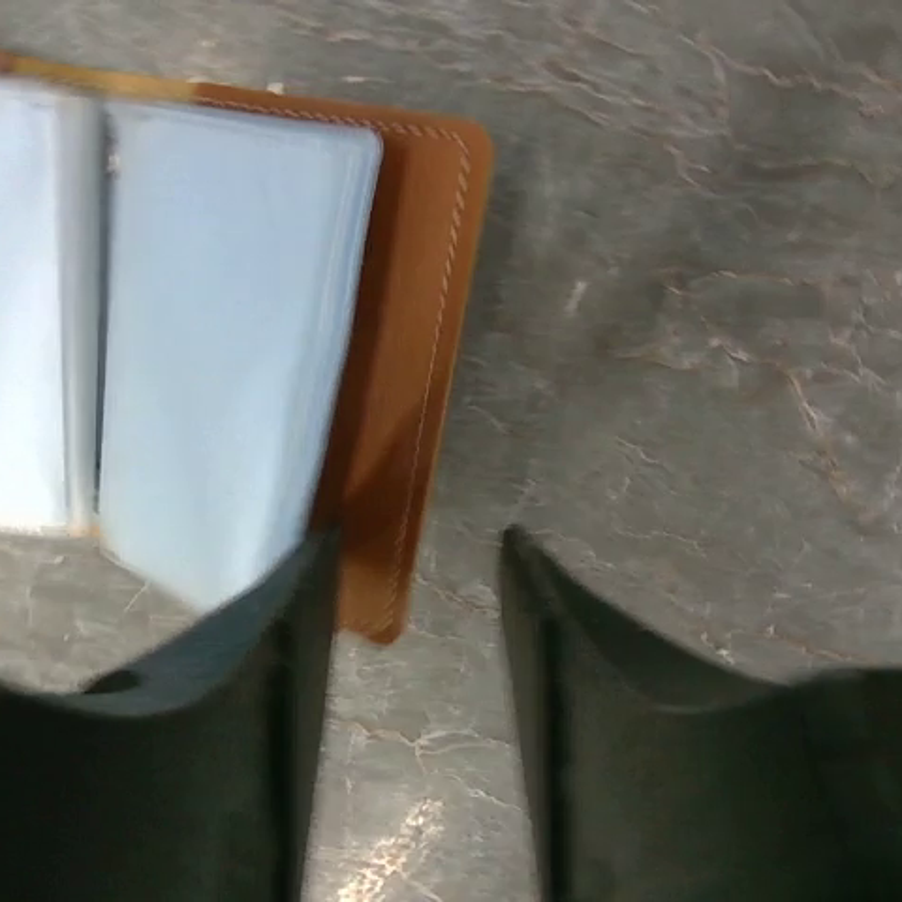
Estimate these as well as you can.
fingertip approach offset of the wallet at (x=207, y=493): 9 mm.
fingertip-to-wallet at (x=207, y=493) lateral offset: 43 mm left.
